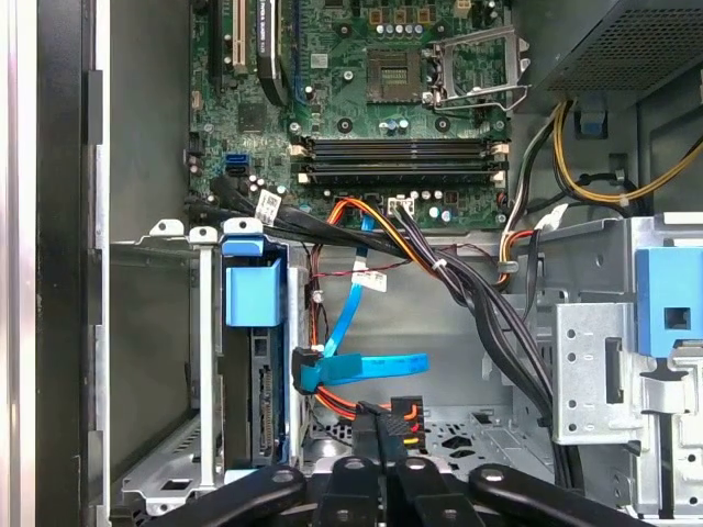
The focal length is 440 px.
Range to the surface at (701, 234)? about 184 millimetres
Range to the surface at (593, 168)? about 343 millimetres
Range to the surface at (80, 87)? about 177 millimetres
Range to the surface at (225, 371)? about 196 millimetres
